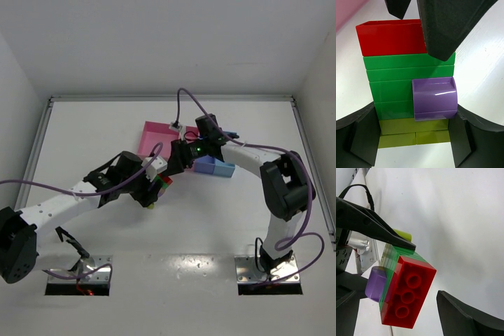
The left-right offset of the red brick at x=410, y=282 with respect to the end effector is 11 mm to the right.
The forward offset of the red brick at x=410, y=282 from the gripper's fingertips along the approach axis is 6 mm.
